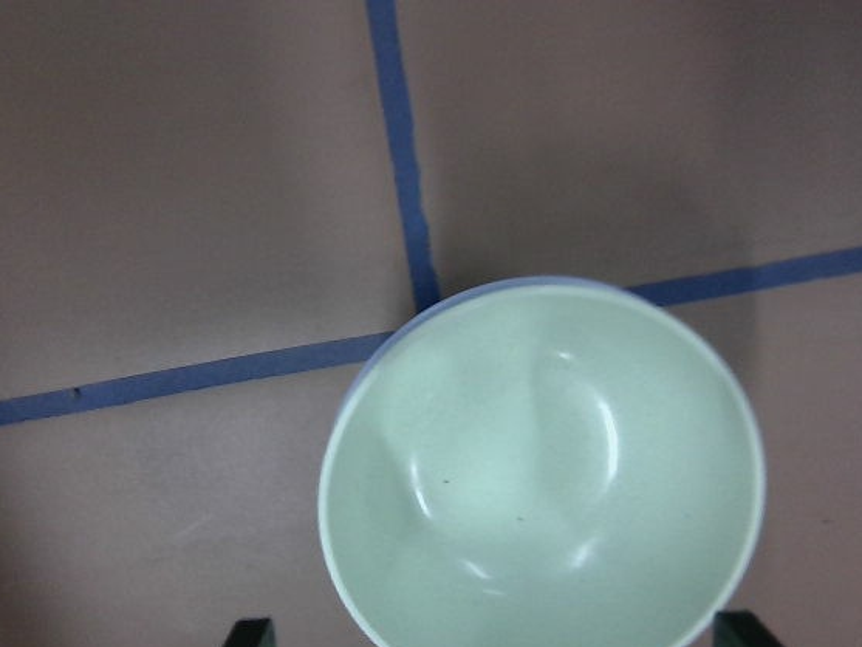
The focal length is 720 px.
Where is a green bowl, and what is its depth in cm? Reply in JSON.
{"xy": [542, 480], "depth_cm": 29.0}
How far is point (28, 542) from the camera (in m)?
0.302
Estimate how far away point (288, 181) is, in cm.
26.6
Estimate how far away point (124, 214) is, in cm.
26.7
